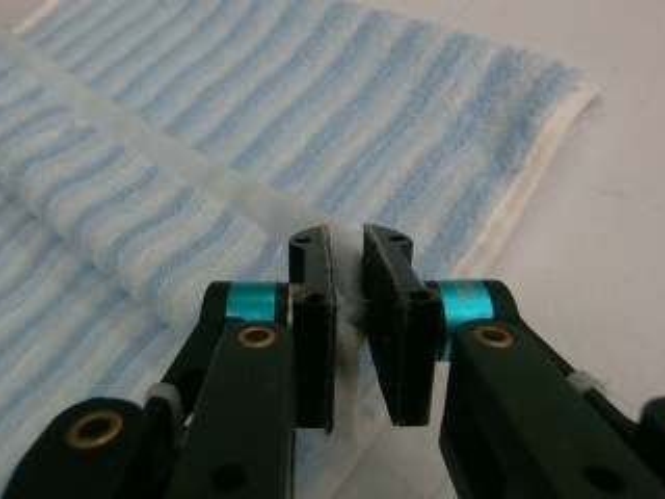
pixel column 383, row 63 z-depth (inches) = 7.1
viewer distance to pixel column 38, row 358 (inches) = 5.2
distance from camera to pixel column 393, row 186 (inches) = 5.4
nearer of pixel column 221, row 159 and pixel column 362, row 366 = pixel column 362, row 366
